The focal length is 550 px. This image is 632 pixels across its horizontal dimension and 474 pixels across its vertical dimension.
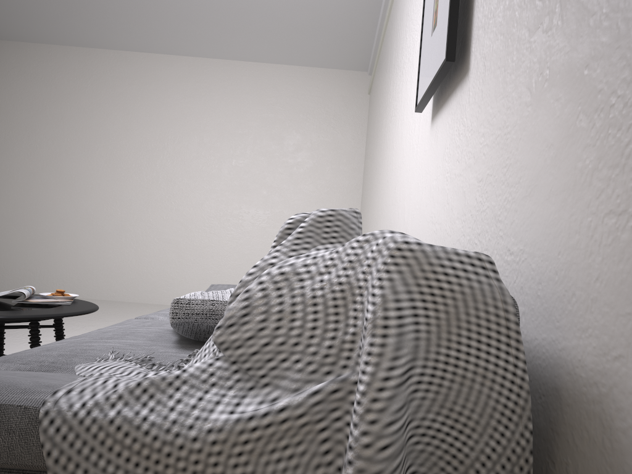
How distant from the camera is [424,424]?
767 millimetres

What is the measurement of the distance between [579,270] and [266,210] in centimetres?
635

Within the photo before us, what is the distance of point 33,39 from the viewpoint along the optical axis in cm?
693

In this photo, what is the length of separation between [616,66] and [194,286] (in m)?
6.65

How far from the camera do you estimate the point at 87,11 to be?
19.5 ft

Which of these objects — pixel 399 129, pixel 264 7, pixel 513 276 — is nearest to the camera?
pixel 513 276

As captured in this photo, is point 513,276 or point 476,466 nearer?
point 476,466

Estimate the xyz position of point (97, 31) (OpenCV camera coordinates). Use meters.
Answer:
(-2.86, -2.45, 6.50)

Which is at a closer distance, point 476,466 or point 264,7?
point 476,466

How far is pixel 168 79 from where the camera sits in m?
7.06

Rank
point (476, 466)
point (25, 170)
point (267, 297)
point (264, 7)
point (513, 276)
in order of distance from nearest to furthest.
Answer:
1. point (476, 466)
2. point (267, 297)
3. point (513, 276)
4. point (264, 7)
5. point (25, 170)

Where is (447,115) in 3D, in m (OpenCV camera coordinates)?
(0.38, -0.42, 1.89)

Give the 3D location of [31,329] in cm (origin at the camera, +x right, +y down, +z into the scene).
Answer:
(-117, 35, 209)

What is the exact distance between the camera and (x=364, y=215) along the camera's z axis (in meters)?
6.12

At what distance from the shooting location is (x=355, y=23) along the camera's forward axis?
18.7 ft

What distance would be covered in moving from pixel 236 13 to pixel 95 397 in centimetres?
560

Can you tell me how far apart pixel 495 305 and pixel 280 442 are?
1.15ft

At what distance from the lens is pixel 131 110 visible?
7038 mm

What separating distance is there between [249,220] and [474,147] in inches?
226

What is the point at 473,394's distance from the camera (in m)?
0.77

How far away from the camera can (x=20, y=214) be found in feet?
22.8

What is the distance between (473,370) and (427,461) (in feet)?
0.47

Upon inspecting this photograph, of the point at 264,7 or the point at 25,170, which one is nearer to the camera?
the point at 264,7
